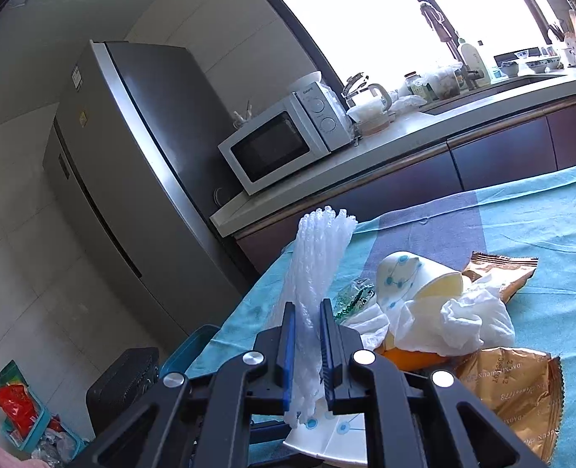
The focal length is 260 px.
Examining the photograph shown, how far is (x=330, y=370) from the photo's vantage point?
0.066 meters

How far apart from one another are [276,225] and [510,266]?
66.2 centimetres

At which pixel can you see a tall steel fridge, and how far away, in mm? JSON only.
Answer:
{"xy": [136, 175], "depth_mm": 752}

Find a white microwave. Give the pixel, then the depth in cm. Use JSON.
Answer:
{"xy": [289, 141], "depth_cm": 84.7}

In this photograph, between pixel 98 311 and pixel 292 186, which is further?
pixel 98 311

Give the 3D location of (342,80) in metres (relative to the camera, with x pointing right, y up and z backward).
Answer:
(0.254, 0.752, -1.074)

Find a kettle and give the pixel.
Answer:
(368, 97)

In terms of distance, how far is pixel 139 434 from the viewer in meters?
0.044

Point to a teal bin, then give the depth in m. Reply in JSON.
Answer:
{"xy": [190, 350], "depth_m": 0.563}

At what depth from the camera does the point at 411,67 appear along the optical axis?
0.934m

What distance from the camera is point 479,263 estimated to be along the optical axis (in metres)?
0.211

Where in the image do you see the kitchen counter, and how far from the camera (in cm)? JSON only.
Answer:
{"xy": [387, 141], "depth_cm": 58.3}

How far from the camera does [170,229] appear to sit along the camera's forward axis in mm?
812

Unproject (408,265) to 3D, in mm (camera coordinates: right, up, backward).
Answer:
(107, -27, -210)

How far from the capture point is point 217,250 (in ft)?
2.791

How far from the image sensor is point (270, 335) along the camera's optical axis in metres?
0.093

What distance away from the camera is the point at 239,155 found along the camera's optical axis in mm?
942

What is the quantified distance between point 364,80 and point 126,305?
1714mm

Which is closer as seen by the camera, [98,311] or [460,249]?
[460,249]

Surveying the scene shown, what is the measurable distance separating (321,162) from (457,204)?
1.796 feet

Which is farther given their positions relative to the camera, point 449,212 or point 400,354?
point 449,212

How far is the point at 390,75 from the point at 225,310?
1282 millimetres

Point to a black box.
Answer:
[123,380]
